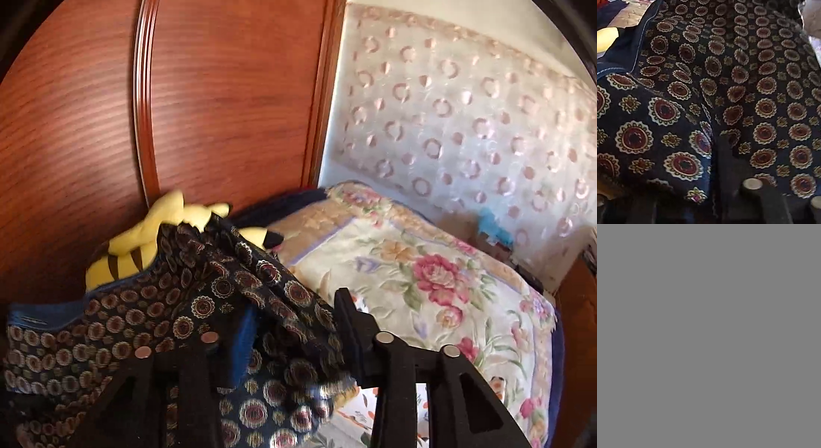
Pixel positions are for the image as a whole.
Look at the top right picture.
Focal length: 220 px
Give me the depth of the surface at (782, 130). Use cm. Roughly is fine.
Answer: About 14 centimetres.
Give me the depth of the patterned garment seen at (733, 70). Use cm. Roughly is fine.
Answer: About 16 centimetres.
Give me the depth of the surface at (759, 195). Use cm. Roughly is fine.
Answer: About 7 centimetres.
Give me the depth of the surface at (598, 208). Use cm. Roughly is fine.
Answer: About 7 centimetres.
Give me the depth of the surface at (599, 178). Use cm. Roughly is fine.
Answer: About 8 centimetres.
